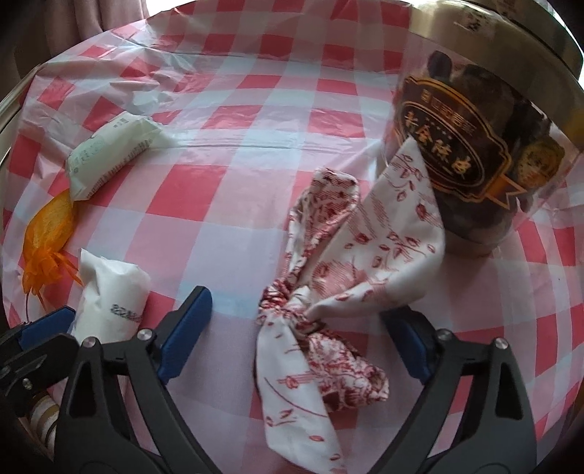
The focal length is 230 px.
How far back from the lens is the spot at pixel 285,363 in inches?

2.7

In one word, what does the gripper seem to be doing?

Grasping

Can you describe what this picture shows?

A black two-fingered gripper reaches toward a twisted piece of patterned cloth on a striped pink and white fabric surface, with a leopard-print object and a few other items nearby.

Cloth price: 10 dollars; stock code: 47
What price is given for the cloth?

The cloth's price is given as 10 dollars.

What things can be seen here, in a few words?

Patterned cloth, striped fabric, leopard-print object, orange item, pale objects, black gripper.

